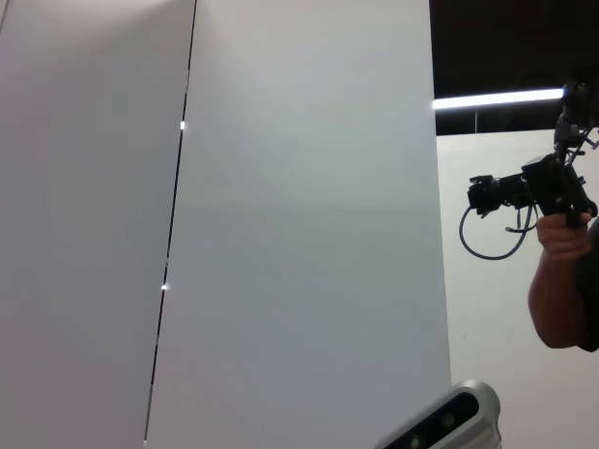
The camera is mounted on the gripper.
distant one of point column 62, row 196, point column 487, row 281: Point column 487, row 281.
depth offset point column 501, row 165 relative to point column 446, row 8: -81 cm.
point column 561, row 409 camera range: 213 cm.
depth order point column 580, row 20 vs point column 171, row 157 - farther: Point column 580, row 20.
